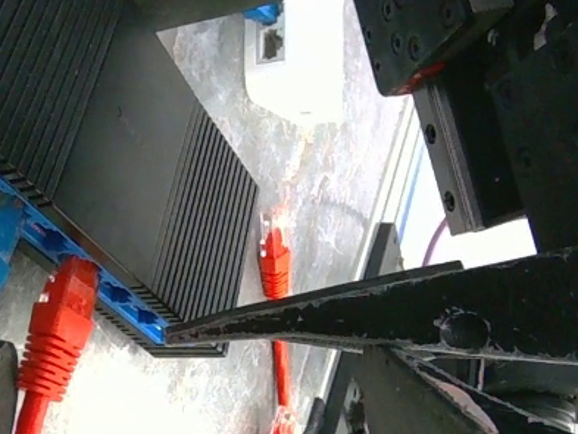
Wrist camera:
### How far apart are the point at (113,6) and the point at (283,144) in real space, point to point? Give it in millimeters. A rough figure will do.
173

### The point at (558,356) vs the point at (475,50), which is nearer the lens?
point at (558,356)

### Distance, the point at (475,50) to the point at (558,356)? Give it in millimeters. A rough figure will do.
95

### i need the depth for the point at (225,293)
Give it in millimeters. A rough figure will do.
202

